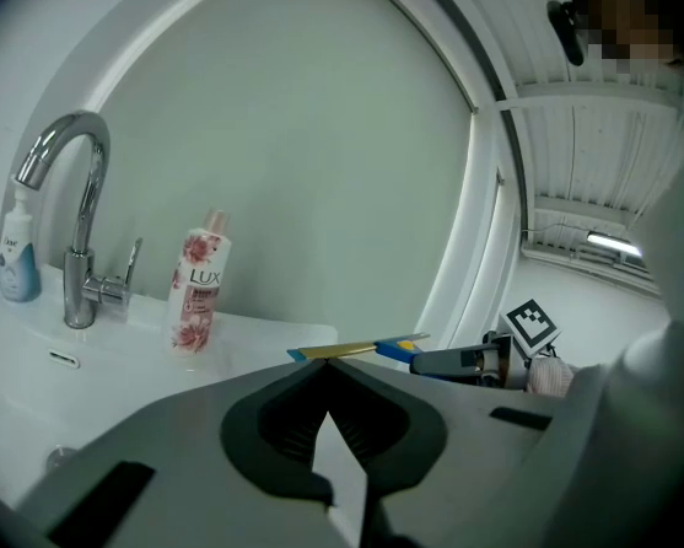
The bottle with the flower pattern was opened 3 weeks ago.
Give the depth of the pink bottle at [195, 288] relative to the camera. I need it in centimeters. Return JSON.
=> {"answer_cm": 19.3}
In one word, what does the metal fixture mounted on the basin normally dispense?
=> water
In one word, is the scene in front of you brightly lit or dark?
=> bright
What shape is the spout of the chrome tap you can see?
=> a curved hook
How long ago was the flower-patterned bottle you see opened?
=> 3 weeks ago
